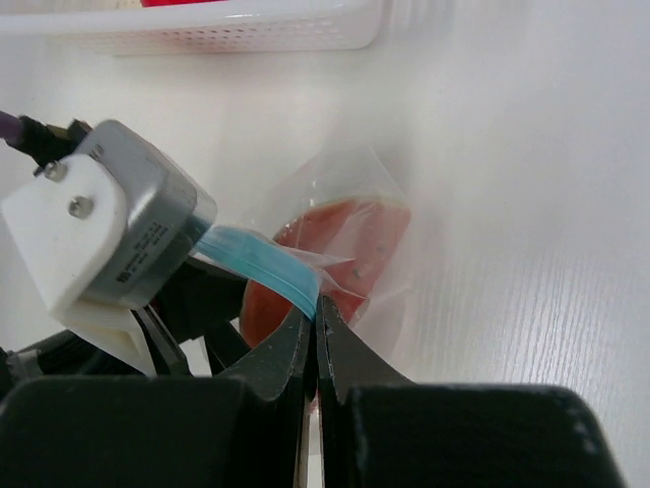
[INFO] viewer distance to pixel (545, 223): 25cm.
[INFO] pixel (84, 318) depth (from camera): 10cm.
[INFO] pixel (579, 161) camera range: 25cm.
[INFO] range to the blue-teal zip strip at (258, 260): 14cm.
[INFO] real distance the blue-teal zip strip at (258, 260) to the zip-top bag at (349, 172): 18cm.
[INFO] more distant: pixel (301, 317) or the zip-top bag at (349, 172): The zip-top bag at (349, 172).
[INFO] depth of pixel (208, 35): 29cm.
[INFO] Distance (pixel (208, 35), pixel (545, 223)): 27cm.
